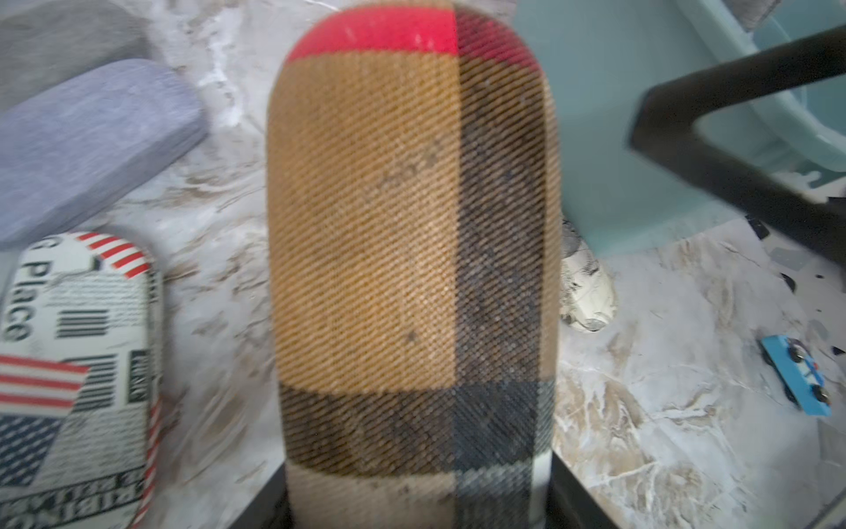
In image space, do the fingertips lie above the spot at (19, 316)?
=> no
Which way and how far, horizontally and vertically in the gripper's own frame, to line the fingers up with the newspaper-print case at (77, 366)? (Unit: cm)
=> left: 17.6 cm, down: 2.0 cm
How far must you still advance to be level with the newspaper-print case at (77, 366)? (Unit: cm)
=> 5.5 cm
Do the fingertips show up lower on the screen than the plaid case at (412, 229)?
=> yes
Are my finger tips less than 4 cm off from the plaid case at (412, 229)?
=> no
